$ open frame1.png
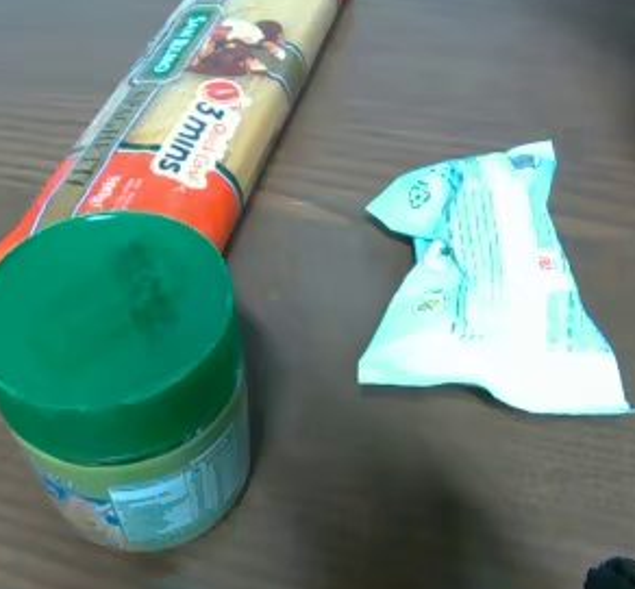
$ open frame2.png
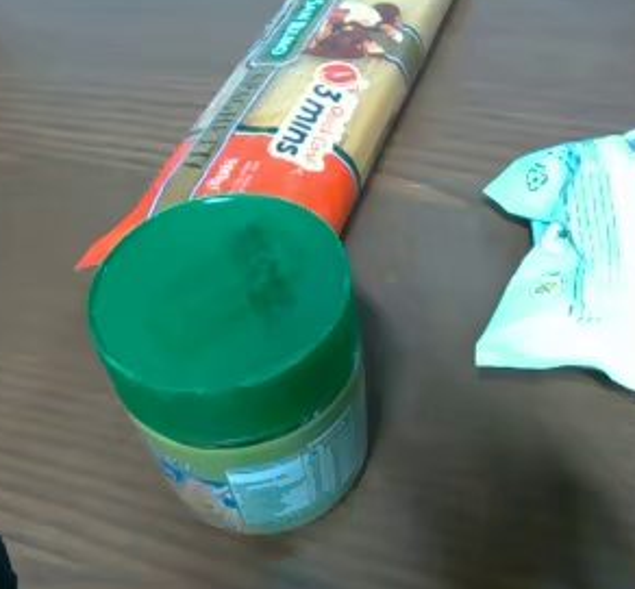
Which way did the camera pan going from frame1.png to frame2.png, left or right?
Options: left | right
left
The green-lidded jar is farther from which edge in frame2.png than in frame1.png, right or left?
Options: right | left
left
